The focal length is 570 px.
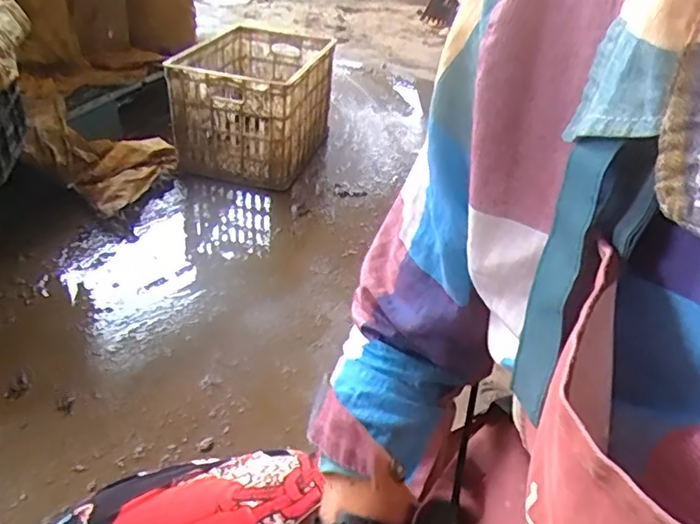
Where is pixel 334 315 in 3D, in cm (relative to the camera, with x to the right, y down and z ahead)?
(-3.3, 11.5, 121.0)

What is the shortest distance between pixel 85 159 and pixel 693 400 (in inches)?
65.87

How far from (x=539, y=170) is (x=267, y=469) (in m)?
0.327

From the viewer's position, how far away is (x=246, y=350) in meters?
1.079

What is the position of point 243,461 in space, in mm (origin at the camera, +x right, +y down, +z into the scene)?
(-87, 164, 464)

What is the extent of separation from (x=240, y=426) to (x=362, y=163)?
3.345 feet

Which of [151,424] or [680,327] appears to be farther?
[151,424]

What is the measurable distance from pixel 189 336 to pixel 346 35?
2.081m

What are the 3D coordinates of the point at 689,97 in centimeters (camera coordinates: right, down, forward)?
(9.1, -4.4, 15.2)

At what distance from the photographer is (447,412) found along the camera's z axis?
1.211 ft

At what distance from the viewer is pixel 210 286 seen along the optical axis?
1.242 meters

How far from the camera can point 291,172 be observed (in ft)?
5.266

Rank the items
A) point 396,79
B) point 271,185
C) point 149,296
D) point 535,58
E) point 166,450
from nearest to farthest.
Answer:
point 535,58 → point 166,450 → point 149,296 → point 271,185 → point 396,79

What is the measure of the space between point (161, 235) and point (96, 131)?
49.3 centimetres

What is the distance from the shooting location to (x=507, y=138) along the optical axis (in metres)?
0.224

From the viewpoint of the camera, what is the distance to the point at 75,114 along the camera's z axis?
1605mm

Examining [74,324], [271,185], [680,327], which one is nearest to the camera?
[680,327]

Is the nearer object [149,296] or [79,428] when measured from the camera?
[79,428]

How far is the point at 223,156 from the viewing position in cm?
156.8

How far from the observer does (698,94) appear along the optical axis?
0.494 ft

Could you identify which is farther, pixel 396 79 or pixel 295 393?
pixel 396 79

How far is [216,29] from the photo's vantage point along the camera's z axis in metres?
2.395

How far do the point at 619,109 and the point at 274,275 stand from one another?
4.025 ft
